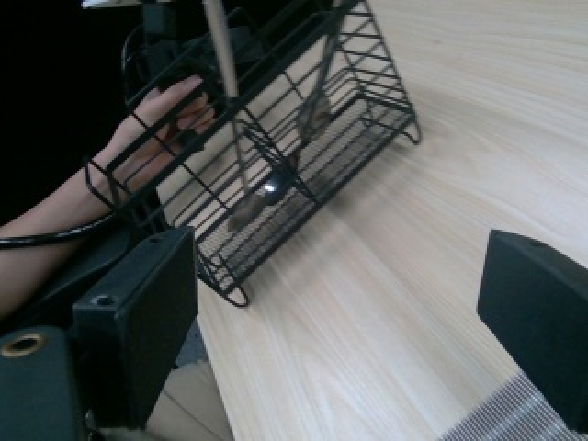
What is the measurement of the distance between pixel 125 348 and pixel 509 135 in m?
0.294

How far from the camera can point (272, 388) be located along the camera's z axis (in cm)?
25.9

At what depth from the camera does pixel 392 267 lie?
267 millimetres

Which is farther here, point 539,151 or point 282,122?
point 282,122

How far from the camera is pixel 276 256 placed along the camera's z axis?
33.3 centimetres

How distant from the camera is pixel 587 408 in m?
0.066

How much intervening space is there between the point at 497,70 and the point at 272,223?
227 mm

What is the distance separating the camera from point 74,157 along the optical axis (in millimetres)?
1132

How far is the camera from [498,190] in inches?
10.19

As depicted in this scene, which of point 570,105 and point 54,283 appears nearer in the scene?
point 570,105

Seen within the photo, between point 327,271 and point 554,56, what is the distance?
0.241 metres

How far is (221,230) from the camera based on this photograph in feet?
1.272

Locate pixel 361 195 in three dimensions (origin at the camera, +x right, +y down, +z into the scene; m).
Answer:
(0.054, -0.020, 0.324)

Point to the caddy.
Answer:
(278,138)

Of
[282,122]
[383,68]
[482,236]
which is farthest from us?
[282,122]

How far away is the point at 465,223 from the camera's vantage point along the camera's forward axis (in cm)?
25.7

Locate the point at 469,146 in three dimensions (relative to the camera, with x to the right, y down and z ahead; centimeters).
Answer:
(13.1, -5.5, 29.5)

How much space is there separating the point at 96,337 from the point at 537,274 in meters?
0.081
